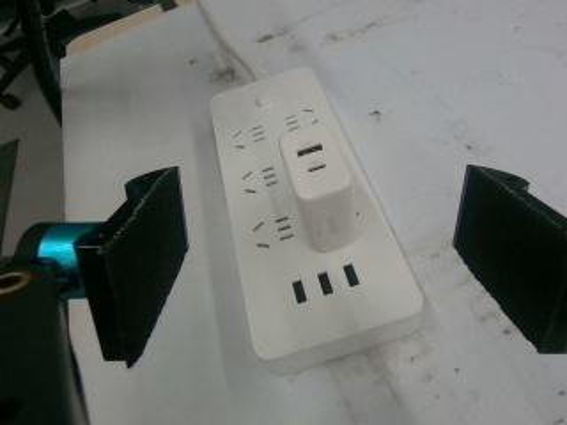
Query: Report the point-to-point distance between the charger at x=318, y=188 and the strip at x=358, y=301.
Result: 0.060 m.
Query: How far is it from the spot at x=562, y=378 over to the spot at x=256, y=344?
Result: 0.146 m.
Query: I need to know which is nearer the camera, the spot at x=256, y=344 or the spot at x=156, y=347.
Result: The spot at x=256, y=344.
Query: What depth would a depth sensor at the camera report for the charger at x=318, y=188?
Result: 0.175 m.
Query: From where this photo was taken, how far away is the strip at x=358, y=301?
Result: 0.189 m.
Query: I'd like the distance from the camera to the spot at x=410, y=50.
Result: 0.340 m.
